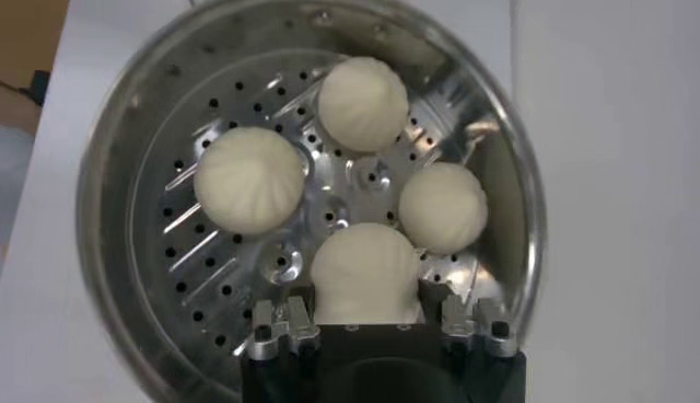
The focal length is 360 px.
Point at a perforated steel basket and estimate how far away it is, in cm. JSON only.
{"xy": [230, 70], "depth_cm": 28.5}
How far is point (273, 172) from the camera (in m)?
0.238
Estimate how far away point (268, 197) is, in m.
0.236
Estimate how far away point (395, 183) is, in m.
0.308
